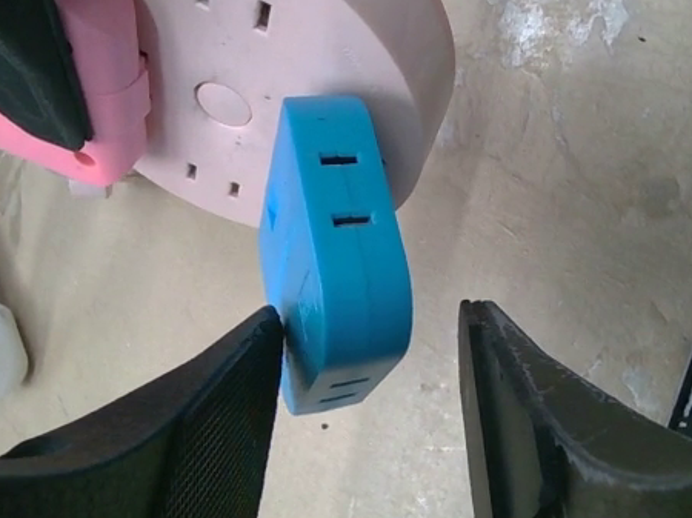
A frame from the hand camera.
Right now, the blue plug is 0.037 m from the gripper tips.
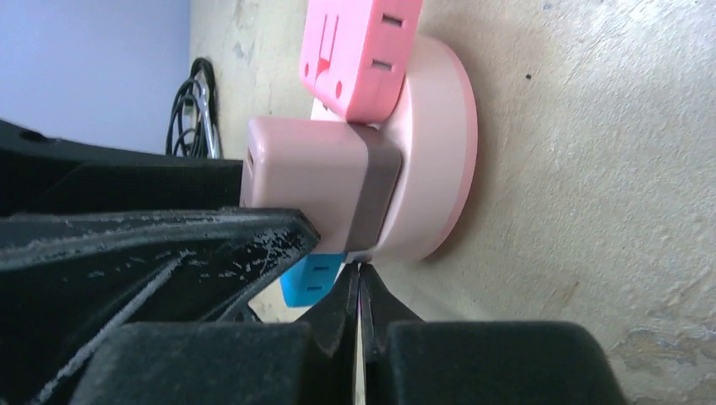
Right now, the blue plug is 0.022 m from the gripper tips.
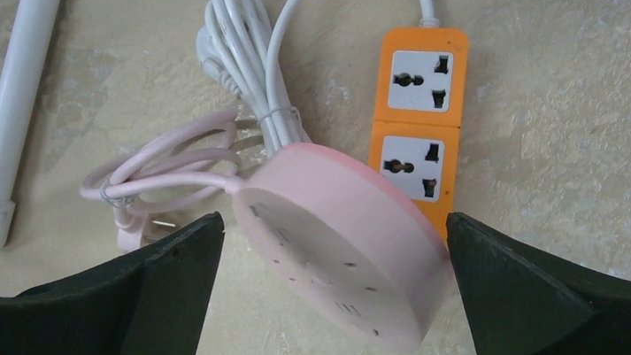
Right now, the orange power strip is 0.086 m from the gripper tips.
